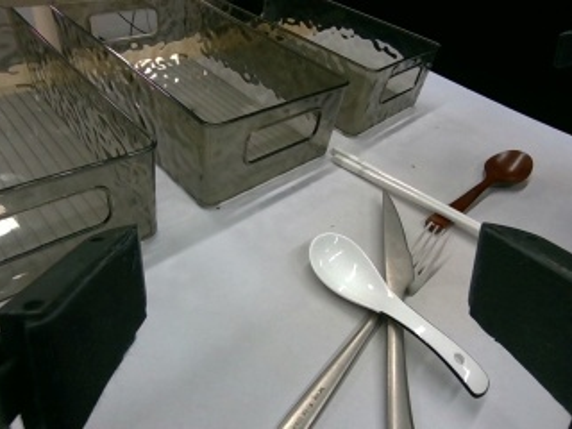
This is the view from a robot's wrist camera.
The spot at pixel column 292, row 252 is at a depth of 28.8 centimeters.
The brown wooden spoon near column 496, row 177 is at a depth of 39.2 centimeters.
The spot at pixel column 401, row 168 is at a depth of 39.6 centimeters.
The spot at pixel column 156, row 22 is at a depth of 45.1 centimeters.
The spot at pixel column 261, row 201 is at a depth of 32.3 centimeters.
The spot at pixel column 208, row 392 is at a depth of 20.6 centimeters.
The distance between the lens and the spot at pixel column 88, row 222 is 27.1 centimeters.
